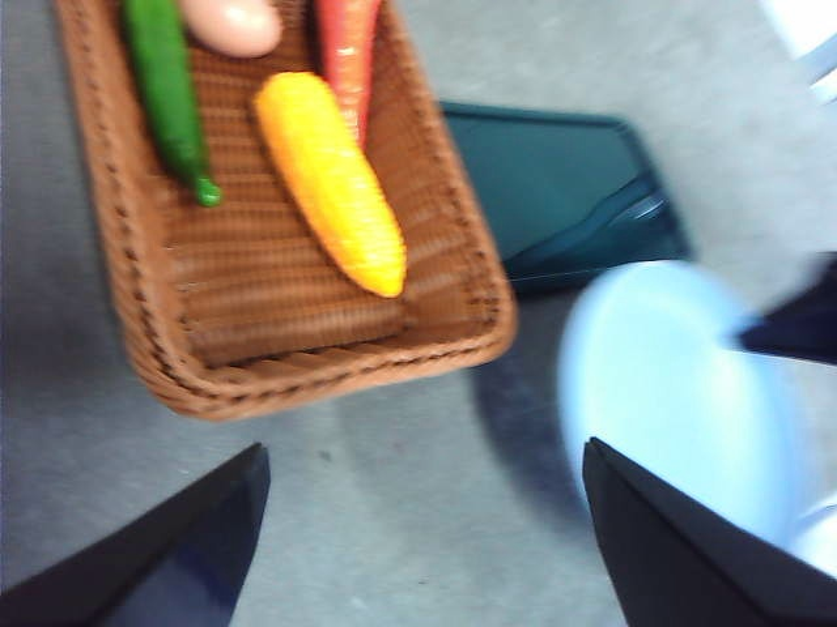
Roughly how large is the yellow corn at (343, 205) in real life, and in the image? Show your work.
Real size ≈ 13.8 cm
Edges: (276, 74), (390, 296)
Size in the image = √((390 - 276)² + (296 - 74)²) = 250 px
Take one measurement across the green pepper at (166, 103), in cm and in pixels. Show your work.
Real size ≈ 2.6 cm
Edges: (145, 108), (195, 97)
Size in the image = √((195 - 145)² + (108 - 97)²) = 51 px
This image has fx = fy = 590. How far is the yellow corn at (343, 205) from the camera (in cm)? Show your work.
Distance from the camera = focal length × real size / size in the image = 590 × 13.8 / 250 = 32.6 cm
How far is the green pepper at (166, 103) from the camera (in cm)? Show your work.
Distance from the camera = focal length × real size / size in the image = 590 × 2.6 / 51 = 30.1 cm
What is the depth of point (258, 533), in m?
0.12
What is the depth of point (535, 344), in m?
0.42
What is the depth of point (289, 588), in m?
0.29
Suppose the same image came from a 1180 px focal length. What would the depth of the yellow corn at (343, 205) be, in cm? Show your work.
Distance from the camera = focal length × real size / size in the image = 1180 × 13.8 / 250 = 65.1 cm
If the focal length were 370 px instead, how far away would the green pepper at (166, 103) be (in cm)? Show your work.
Distance from the camera = focal length × real size / size in the image = 370 × 2.6 / 51 = 18.9 cm
